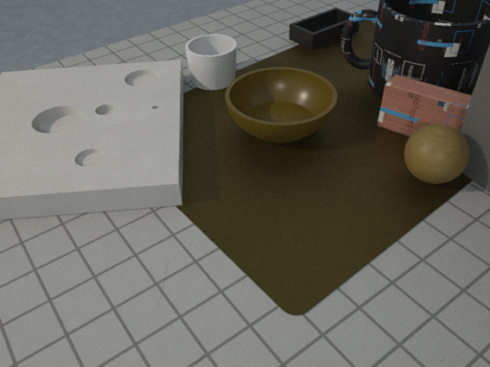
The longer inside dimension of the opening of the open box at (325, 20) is 7 centimetres.
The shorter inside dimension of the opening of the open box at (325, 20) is 3 centimetres.
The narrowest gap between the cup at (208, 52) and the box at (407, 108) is 15 centimetres.
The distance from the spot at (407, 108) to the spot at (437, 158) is 7 centimetres.
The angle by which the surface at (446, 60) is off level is 89 degrees.
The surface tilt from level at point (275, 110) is 0 degrees.
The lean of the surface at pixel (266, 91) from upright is 36 degrees.
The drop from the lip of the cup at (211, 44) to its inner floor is 3 centimetres.
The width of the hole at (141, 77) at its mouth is 3 centimetres.
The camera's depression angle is 42 degrees.
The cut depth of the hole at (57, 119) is 1 centimetre.
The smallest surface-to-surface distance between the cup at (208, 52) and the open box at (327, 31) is 10 centimetres.
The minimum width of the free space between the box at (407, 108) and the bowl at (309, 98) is 4 centimetres.
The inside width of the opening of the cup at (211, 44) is 4 centimetres.
